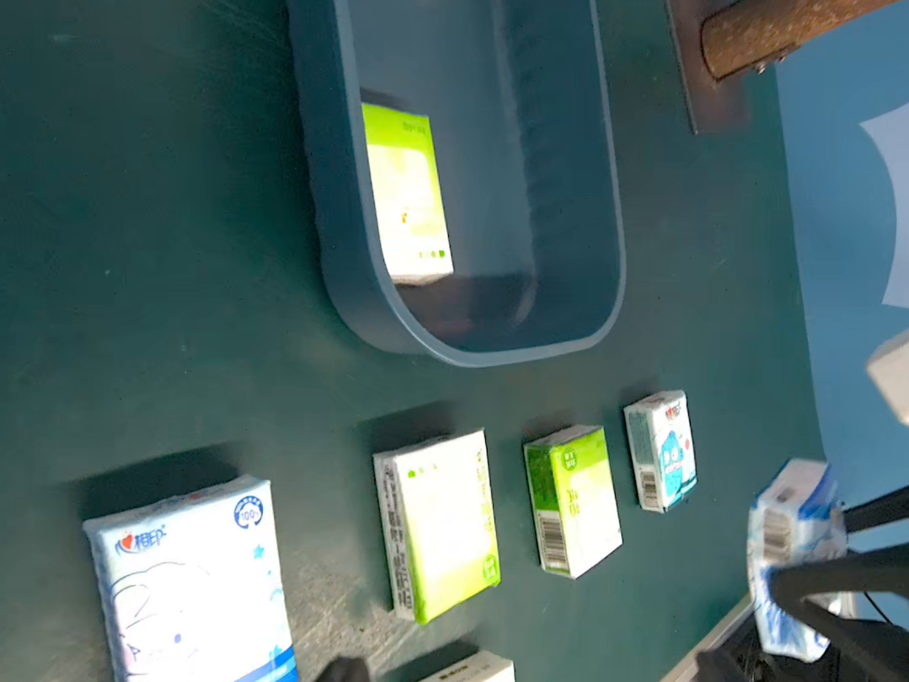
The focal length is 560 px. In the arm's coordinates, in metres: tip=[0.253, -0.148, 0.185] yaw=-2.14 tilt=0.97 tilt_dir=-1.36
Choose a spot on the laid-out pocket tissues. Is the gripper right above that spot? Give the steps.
Laid-out pocket tissues: at (189, 607)
Where the gripper would land: (229, 541)
Error right in the image ≈ -0.011 m
Error up in the image ≈ -0.019 m
Image right, in the arm's axes = (cos(yaw), sin(yaw)) = (cos(-2.14), sin(-2.14)) = (-0.539, -0.842)
Image up, in the arm's axes = (-sin(yaw), cos(yaw)) = (0.842, -0.539)
Move = error right * image right + error up * image up = -0.011 * (-0.539, -0.842) + (-0.019) * (0.842, -0.539) = (-0.010, 0.020) m
New position = tip + move = (0.253, -0.148) + (-0.010, 0.020) = (0.243, -0.128) m
Distance to move = sqrt((-0.010)^2 + 0.020^2) = 0.022 m
Lined up (within 0.02 m)? 0.022 >= 0.02, so no
